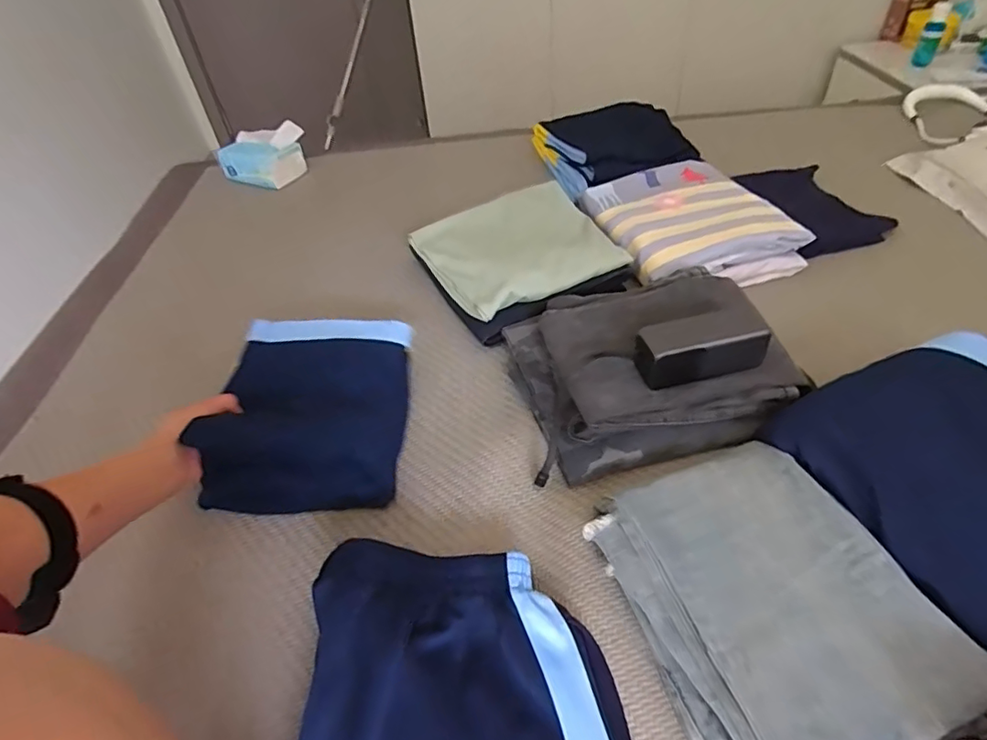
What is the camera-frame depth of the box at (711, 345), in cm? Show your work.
Opposite edges: (634, 363), (770, 329)
True size parallel to the image plane ≈ 15.3 cm
Size in pixels = √((770 − 634)² + (363 − 329)²) = 140 px
Focal length ≈ 560 px
Depth = focal length × true size ÷ size in pixels = 560 × 15.3 ÷ 140 = 61.2 cm
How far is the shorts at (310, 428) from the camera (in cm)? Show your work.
Opposite edges: (180, 434), (404, 434)
True size parallel to the image plane ≈ 25.6 cm
Size in pixels = 404 − 180 = 224 px
Depth = focal length × true size ÷ size in pixels = 560 × 25.6 ÷ 224 = 64.0 cm
